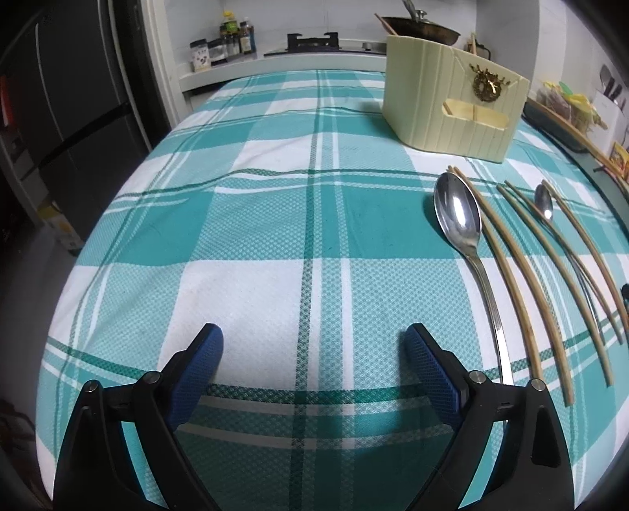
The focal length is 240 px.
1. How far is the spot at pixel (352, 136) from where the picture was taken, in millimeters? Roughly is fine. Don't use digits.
Two hundred forty-one millimetres
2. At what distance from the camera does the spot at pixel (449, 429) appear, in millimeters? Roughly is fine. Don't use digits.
Eighty-one millimetres
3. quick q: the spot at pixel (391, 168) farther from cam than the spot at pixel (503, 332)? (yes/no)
Yes
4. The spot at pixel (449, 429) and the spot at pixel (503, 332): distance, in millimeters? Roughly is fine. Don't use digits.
Sixty-six millimetres
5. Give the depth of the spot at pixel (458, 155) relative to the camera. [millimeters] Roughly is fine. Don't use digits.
Two hundred twenty-three millimetres
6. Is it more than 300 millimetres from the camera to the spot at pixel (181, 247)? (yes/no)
No
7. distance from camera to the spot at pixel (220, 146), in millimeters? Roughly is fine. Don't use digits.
Two hundred forty-seven millimetres
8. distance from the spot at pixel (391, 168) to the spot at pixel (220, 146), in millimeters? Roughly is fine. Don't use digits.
One hundred ninety-one millimetres
